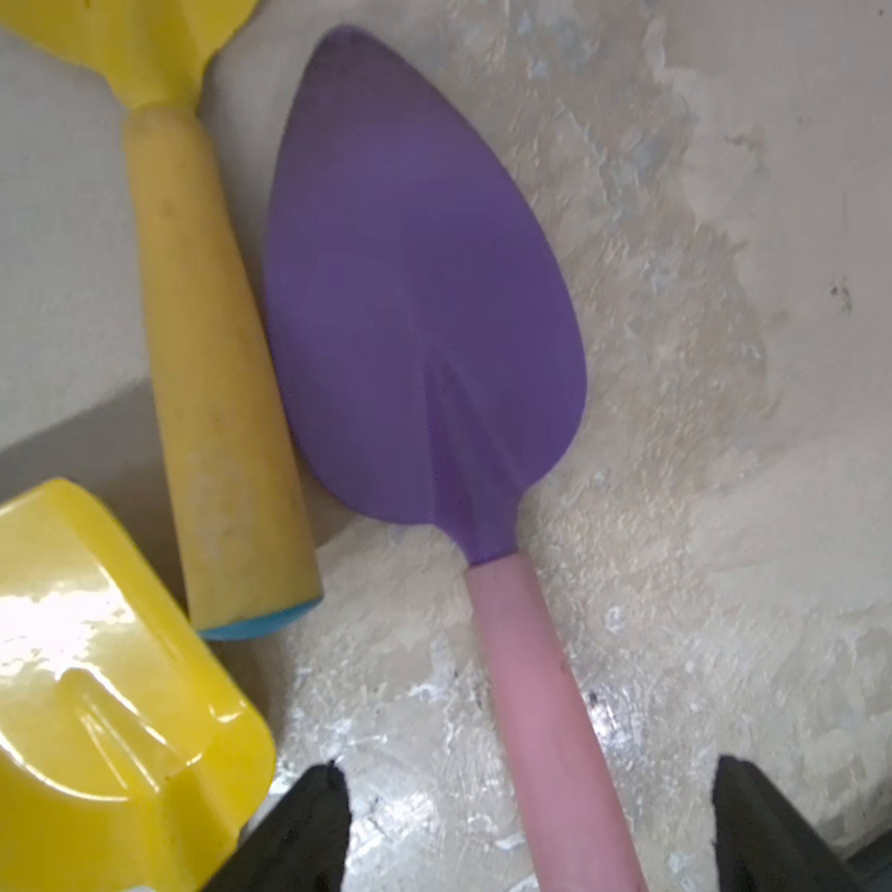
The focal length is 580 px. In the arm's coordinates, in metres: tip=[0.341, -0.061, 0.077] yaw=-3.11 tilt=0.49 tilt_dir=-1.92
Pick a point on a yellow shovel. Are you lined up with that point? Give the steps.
Yellow shovel: at (133, 17)
Where the gripper would land: (492, 686)
Gap right in the image: about -0.081 m
Gap up in the image: about 0.143 m
Image right, in the arm's axes = (cos(yaw), sin(yaw)) = (cos(-3.11), sin(-3.11)) = (-1.000, -0.032)
Image up, in the arm's axes = (-sin(yaw), cos(yaw)) = (0.032, -1.000)
Move = gap right * image right + gap up * image up = -0.081 * (-1.000, -0.032) + 0.143 * (0.032, -1.000) = (0.086, -0.140) m
Target = tip + move = (0.341, -0.061) + (0.086, -0.140) = (0.427, -0.201) m
Distance to move = sqrt(0.086^2 + (-0.140)^2) = 0.164 m
Lined up (within 0.02 m)? 0.164 >= 0.02, so no
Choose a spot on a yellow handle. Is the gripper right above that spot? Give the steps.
Yellow handle: at (232, 469)
Where the gripper would land: (492, 686)
Gap right in the image: about -0.055 m
Gap up in the image: about 0.050 m
Image right, in the arm's axes = (cos(yaw), sin(yaw)) = (cos(-3.11), sin(-3.11)) = (-1.000, -0.032)
Image up, in the arm's axes = (-sin(yaw), cos(yaw)) = (0.032, -1.000)
Move = gap right * image right + gap up * image up = -0.055 * (-1.000, -0.032) + 0.050 * (0.032, -1.000) = (0.057, -0.048) m
Target = tip + move = (0.341, -0.061) + (0.057, -0.048) = (0.398, -0.109) m
Distance to move = sqrt(0.057^2 + (-0.048)^2) = 0.075 m
Lined up (within 0.02 m)? 0.075 >= 0.02, so no
